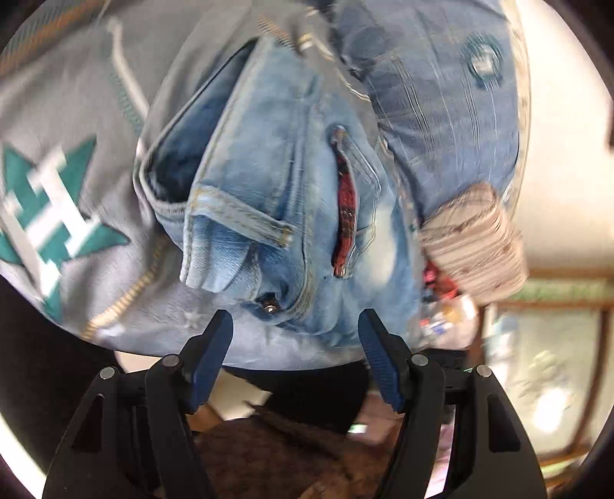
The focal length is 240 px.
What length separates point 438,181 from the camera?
0.607 meters

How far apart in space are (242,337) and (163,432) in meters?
0.171

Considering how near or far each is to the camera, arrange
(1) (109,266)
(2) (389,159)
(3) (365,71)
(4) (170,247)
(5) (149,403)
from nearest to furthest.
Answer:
(5) (149,403) < (1) (109,266) < (4) (170,247) < (3) (365,71) < (2) (389,159)

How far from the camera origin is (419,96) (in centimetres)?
39.6

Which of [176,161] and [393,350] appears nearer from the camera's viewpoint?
[393,350]

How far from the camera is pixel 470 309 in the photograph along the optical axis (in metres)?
0.831

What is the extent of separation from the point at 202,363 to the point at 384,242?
0.324 meters

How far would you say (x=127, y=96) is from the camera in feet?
0.316

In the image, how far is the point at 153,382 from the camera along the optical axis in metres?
0.058

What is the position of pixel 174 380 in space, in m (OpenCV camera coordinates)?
(-0.042, 0.042, 0.063)

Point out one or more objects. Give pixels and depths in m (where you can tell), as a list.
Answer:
- teal star [50,215]
- striped bolster [472,246]: 0.632 m
- grey bedspread [77,115]
- blue plaid pillow [441,96]: 0.383 m

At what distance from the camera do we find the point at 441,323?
80.1 centimetres

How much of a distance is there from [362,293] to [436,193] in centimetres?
54.0

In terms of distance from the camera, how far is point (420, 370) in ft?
0.217

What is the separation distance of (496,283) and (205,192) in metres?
1.094

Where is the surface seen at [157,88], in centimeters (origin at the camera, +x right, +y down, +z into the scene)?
(-9.7, -11.4, 11.0)

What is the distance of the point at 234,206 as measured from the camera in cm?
11.0

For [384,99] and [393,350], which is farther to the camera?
[384,99]
